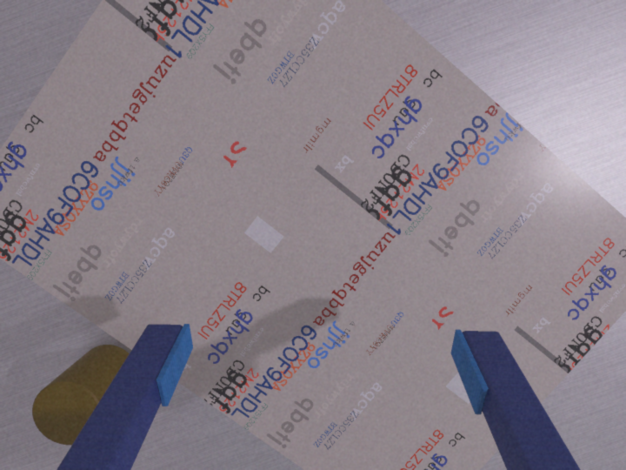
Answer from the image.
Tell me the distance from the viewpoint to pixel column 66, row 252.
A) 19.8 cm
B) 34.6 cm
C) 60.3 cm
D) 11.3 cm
A
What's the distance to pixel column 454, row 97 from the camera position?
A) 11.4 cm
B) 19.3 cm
B
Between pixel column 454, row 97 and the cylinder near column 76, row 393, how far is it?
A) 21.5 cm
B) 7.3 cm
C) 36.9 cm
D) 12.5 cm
A
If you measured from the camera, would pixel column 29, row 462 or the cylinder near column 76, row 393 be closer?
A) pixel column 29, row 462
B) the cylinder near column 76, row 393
B
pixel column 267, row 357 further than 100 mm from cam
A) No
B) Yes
B
